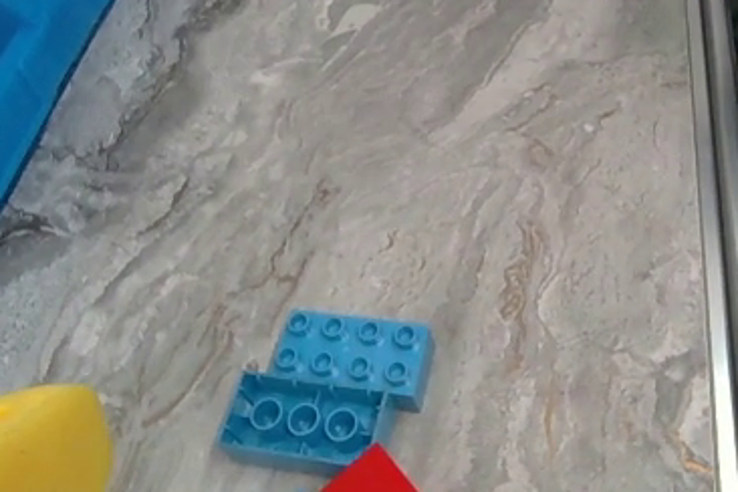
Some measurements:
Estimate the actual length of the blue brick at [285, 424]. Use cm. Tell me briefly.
About 6.6cm, I think.
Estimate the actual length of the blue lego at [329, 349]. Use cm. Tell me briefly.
About 6.7cm, I think.
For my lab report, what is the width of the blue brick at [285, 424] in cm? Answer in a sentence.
It measures about 3.4cm.
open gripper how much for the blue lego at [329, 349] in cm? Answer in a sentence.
It measures about 2.8cm.
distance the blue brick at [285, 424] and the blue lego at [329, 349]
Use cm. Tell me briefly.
Best guess: 3.4cm.
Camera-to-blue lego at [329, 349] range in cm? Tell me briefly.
Maybe 33.5cm.
